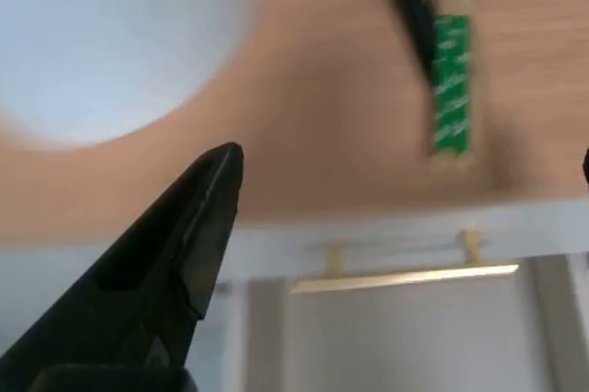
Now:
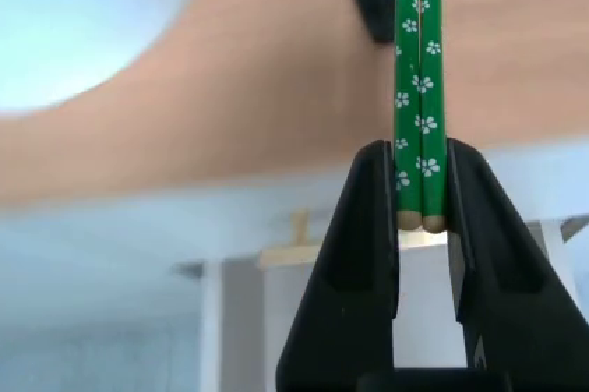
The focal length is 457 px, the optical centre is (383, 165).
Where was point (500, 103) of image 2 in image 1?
[554, 157]
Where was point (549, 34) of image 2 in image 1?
out of view
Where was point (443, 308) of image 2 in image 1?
[463, 335]
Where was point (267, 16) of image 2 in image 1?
[320, 56]
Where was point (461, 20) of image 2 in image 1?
[514, 69]
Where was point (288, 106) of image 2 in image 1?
[341, 151]
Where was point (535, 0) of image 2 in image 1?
out of view
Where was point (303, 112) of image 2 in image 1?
[356, 157]
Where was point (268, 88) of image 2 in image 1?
[321, 131]
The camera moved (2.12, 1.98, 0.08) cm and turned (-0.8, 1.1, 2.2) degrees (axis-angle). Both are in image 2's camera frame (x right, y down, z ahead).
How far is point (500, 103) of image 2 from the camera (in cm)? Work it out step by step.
Match in image 1: (554, 157)
Lens distortion: small
With the camera's turn undone = (554, 157) rotated by (0.8, -1.1, -2.2) degrees = (544, 144)
Shift in x = 544 − 500 = 44 px
Pixels from centre = 544 − 383 = 161 px
Depth = (focal length × move right − pixels from centre × move ahead) ÷ shift = (457 × 2.12 − 161 × 0.08) ÷ 44 = (968.84 − 12.88) ÷ 44 = 955.96 ÷ 44 = 21.7 cm
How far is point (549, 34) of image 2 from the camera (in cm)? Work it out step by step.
Match in image 1: out of view, so can't triangulate
Depth ≈ 22.9 cm
